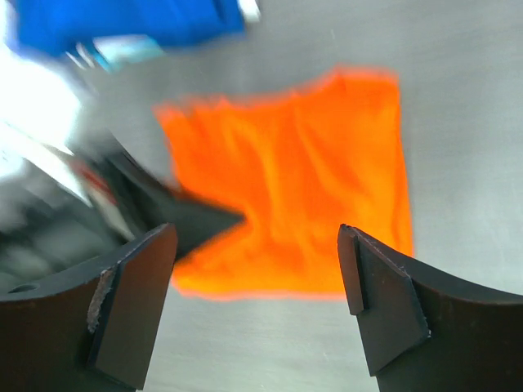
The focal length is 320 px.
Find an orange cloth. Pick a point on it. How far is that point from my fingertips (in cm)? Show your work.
Where the fingertips would meet: pixel (256, 234), depth ~ 14.9 cm
Orange cloth: pixel (306, 159), depth ~ 31.2 cm
Forward = object depth - fingertip depth = 31.2 - 14.9 = 16.3 cm
Right of the fingertips ~ 4.5 cm
Down from the fingertips ~ -5.3 cm
Straight-line distance = sqrt(forward**2 + right**2 + down**2) = sqrt(16.3**2 + 4.5**2 + (-5.3)**2) = 17.7 cm
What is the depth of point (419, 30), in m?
0.273
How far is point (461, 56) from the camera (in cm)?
26.3
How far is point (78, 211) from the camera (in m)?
0.194
